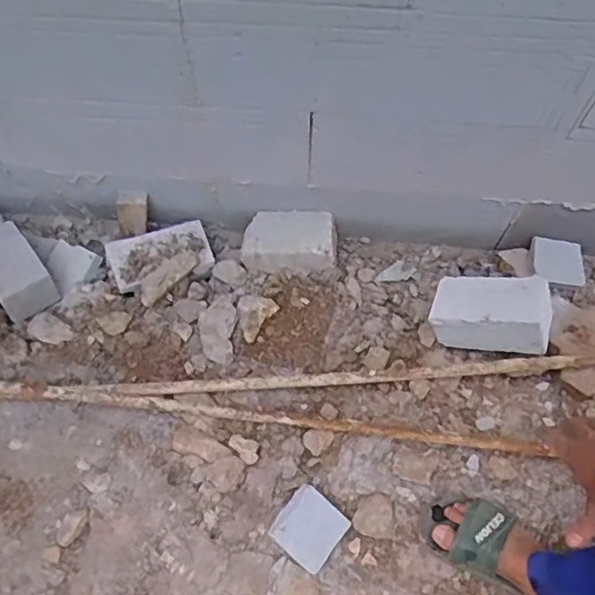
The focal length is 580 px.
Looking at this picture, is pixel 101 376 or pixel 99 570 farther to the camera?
pixel 101 376

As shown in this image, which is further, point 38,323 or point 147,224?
point 147,224

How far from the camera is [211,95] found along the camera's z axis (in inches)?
36.51

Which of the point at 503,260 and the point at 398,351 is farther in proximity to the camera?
the point at 503,260

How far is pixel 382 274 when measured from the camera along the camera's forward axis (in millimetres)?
1299

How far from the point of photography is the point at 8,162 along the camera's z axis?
1.112 m

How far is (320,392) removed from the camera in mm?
1072

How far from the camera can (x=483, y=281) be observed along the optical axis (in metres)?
1.087

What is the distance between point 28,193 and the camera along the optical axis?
120.9 cm

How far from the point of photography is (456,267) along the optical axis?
1289 millimetres

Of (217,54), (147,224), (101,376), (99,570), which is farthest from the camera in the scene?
(147,224)

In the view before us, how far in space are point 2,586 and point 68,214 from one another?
0.732 metres

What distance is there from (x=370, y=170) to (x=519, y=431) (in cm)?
54.7

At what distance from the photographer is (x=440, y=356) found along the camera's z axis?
3.746 ft

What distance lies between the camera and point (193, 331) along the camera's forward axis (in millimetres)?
1138

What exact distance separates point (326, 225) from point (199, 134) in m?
0.325

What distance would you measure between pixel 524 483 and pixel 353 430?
1.033 feet

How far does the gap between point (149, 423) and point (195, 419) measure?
3.52 inches

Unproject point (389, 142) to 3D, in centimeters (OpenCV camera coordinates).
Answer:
(15.4, -26.1, 98.2)

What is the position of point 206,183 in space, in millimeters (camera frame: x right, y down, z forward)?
(-178, -223, 1141)

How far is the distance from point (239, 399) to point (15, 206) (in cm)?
65.7

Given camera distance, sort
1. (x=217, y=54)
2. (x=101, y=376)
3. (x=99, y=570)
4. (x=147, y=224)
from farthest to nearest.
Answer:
1. (x=147, y=224)
2. (x=101, y=376)
3. (x=99, y=570)
4. (x=217, y=54)

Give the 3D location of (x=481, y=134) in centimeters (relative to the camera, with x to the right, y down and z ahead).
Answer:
(30.0, -26.6, 95.2)
